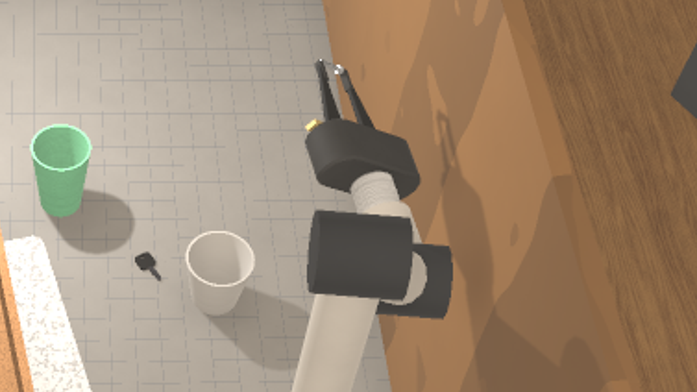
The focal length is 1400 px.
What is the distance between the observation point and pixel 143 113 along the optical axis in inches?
74.07

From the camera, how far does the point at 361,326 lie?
1.21 metres

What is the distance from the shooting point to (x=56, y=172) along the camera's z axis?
166.7 centimetres

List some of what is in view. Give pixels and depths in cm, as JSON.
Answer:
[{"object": "cup", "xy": [219, 267], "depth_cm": 171.9}]

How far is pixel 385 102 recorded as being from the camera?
1.70 meters

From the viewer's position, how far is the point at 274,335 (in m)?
1.70

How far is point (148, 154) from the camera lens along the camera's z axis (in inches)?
72.39

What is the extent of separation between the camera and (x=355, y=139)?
53.78 inches
